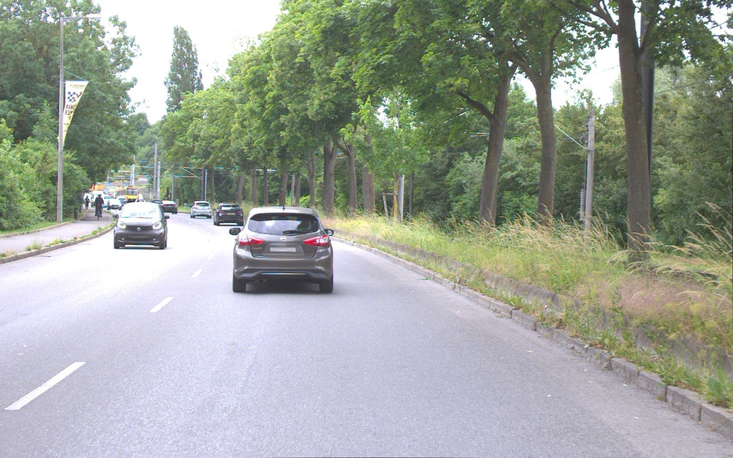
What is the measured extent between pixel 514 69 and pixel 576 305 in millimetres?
19562

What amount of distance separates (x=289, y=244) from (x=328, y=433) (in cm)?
1301

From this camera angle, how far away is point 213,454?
26.4 ft

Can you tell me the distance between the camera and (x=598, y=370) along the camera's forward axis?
12.7m

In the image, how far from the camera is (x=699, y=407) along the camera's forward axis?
967 cm

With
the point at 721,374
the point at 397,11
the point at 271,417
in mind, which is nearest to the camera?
the point at 271,417

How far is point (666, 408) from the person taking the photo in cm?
1026

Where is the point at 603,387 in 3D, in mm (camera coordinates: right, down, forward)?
(2085, 1415, 11385)

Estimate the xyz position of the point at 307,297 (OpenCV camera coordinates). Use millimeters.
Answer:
(-948, 1205, 21864)

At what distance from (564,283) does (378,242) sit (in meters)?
27.1

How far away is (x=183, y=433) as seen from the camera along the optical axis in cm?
884

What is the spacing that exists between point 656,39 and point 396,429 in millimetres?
15563

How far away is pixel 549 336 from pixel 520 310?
2.60 m

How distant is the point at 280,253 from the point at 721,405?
12.9 m

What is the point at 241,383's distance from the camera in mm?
11394

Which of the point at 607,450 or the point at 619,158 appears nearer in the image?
the point at 607,450

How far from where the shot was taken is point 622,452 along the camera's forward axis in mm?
8421

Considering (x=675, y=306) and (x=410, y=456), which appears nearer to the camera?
(x=410, y=456)

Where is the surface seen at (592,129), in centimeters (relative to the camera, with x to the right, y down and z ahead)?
(1249, -517, 7154)

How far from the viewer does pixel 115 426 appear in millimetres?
9085

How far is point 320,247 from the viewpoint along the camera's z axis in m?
22.0

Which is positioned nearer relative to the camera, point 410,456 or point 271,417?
point 410,456

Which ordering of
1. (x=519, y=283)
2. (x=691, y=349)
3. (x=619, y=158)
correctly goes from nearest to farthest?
(x=691, y=349)
(x=519, y=283)
(x=619, y=158)
